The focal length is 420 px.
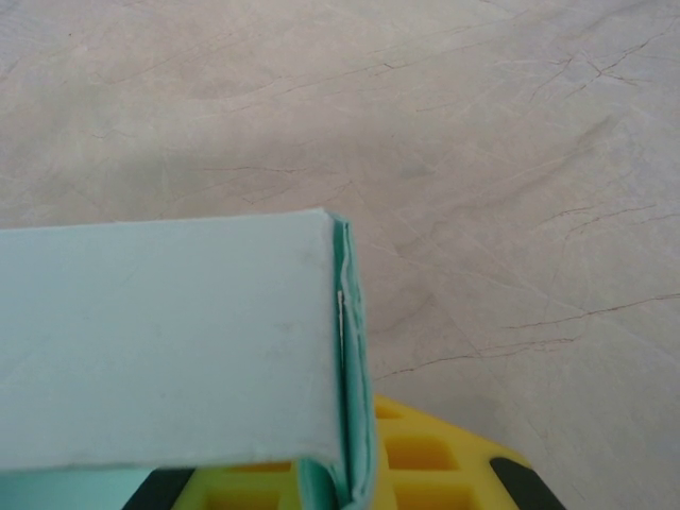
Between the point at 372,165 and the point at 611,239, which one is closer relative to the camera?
the point at 611,239

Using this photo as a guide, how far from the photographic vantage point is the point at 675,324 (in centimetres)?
12.6

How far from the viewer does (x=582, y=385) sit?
0.126 metres

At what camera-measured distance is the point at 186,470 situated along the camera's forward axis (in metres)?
0.060

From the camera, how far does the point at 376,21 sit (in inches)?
8.19

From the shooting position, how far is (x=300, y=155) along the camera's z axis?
0.188 m

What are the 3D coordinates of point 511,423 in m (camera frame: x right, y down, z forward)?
(0.054, 0.051, 0.127)

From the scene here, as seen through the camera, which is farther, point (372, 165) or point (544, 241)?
point (372, 165)

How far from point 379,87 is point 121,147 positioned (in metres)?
0.139

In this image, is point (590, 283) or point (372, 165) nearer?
point (590, 283)

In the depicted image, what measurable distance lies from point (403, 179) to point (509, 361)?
8.0cm

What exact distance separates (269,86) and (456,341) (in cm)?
15.3

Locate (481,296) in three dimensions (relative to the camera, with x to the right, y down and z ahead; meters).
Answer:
(0.051, 0.014, 0.144)

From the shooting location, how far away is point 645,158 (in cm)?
14.7

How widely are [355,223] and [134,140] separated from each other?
0.135 meters

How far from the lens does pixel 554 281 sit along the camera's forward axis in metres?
0.140

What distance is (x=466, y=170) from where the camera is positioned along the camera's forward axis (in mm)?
164
